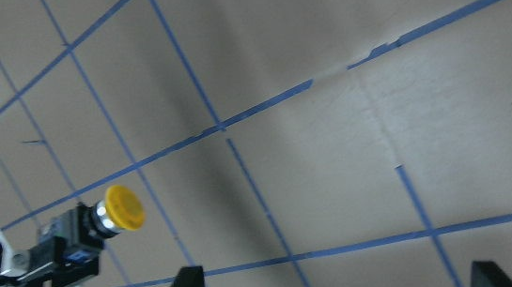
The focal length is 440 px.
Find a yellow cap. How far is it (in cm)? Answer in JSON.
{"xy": [122, 203], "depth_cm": 41.4}
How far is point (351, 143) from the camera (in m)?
0.571
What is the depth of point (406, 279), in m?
0.602
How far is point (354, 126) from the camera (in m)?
0.560
